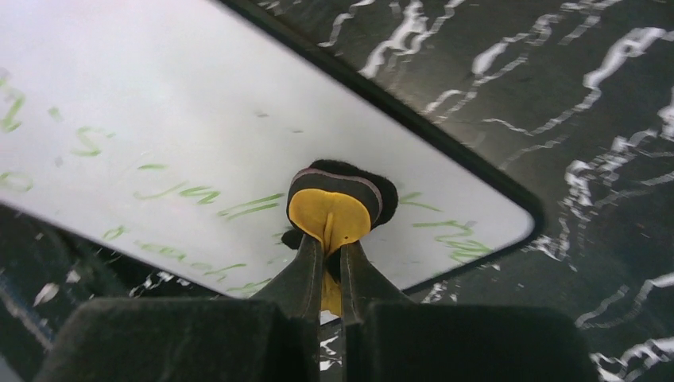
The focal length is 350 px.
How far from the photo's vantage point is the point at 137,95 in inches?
4.88

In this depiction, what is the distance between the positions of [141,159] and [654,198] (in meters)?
0.313

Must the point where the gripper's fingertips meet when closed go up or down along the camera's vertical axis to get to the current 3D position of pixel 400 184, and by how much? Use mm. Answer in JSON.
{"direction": "up", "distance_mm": 21}

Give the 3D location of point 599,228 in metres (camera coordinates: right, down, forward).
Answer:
(0.184, 0.024, 0.239)

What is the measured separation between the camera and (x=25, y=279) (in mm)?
314

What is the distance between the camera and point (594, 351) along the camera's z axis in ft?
0.820

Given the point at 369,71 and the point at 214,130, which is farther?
the point at 369,71

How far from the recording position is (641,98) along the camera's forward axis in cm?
22.5

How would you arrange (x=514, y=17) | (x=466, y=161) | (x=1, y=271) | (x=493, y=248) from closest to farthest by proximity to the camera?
(x=466, y=161) → (x=493, y=248) → (x=514, y=17) → (x=1, y=271)

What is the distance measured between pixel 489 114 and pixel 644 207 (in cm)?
12.3

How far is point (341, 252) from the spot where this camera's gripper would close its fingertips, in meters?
0.034

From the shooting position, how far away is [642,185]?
23.2 centimetres

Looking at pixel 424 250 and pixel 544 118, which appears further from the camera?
pixel 544 118

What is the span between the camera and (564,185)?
238 millimetres

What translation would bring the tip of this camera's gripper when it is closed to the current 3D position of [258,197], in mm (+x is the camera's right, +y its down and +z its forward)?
(-28, -16, 6)

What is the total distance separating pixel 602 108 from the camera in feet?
0.752

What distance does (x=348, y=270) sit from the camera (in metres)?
0.100

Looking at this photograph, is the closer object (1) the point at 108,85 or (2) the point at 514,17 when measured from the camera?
(1) the point at 108,85

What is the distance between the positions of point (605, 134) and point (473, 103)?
0.090m

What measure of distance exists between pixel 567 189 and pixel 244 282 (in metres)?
0.231

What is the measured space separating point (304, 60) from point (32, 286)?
0.366 m

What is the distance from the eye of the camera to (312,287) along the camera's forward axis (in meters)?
0.086

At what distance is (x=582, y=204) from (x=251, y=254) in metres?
0.226

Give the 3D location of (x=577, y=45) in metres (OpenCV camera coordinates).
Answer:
(0.159, -0.099, 0.227)

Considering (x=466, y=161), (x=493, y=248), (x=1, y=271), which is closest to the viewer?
(x=466, y=161)

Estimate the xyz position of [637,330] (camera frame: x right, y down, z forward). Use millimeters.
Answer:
(215, 97, 244)

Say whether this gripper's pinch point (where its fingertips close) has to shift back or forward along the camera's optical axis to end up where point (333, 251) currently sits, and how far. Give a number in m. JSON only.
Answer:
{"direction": "back", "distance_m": 0.023}
